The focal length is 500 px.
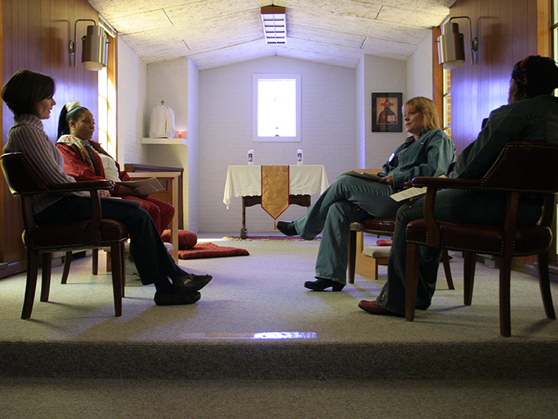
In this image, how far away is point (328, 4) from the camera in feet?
18.7

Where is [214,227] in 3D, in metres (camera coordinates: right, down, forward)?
(-1.05, 0.30, 8.14)

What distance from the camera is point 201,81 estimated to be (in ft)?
26.8

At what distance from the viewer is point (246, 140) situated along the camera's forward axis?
26.8 ft

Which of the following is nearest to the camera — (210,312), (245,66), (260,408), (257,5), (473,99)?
(260,408)

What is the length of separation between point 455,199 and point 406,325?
522mm

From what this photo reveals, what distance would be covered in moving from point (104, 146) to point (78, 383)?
433cm

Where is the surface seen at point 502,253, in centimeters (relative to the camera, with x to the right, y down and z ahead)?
(80, 16, 179)

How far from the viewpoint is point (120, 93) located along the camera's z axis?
6.10m

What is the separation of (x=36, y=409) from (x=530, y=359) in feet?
5.23

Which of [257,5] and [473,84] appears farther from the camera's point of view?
[257,5]

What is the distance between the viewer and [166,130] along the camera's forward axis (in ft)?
23.1

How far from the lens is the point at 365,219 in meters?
2.72

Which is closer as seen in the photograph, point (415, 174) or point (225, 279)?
point (415, 174)

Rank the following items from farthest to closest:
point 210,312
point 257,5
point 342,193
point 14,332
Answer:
1. point 257,5
2. point 342,193
3. point 210,312
4. point 14,332

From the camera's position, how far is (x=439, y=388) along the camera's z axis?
64.2 inches

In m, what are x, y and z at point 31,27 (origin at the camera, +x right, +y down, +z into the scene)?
(-1.82, -1.34, 3.64)

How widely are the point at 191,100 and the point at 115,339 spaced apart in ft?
20.6

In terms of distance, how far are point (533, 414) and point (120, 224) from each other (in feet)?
5.45

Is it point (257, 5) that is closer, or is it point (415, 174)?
point (415, 174)

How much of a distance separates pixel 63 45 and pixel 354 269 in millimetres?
3140

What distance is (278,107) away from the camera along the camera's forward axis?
823 centimetres

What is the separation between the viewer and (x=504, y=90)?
3.67 metres
